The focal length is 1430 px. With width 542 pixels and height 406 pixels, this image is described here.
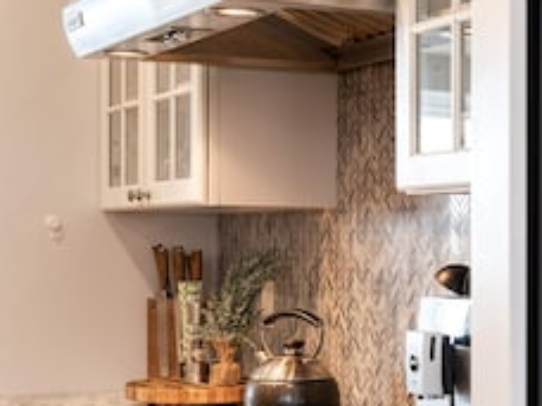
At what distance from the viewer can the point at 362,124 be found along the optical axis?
3.30 m

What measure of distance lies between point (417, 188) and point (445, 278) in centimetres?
18

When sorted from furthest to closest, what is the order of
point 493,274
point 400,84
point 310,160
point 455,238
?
1. point 310,160
2. point 455,238
3. point 400,84
4. point 493,274

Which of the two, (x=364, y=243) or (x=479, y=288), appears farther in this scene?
(x=364, y=243)

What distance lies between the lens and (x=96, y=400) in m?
3.75

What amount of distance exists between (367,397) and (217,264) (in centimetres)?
93

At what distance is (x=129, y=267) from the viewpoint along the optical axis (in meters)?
4.00

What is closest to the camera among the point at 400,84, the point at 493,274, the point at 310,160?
the point at 493,274

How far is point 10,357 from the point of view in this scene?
3862mm

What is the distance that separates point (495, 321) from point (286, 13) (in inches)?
57.1

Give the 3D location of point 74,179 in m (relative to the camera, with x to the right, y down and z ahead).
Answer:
(-0.53, -0.06, 3.96)

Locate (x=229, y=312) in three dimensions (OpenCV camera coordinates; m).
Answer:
(-0.10, 0.27, 3.56)

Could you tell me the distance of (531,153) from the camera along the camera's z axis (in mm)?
1426

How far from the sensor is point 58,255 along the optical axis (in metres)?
3.92

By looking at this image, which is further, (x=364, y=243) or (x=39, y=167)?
(x=39, y=167)

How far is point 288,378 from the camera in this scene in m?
3.09

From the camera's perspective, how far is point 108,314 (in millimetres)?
3969

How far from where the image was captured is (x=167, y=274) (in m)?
3.96

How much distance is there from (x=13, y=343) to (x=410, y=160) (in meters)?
1.88

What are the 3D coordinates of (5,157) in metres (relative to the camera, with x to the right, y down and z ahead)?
(-0.70, -0.12, 3.89)

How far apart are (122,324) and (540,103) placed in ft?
8.79

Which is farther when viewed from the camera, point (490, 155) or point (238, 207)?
point (238, 207)

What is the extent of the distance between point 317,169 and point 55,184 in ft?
2.80
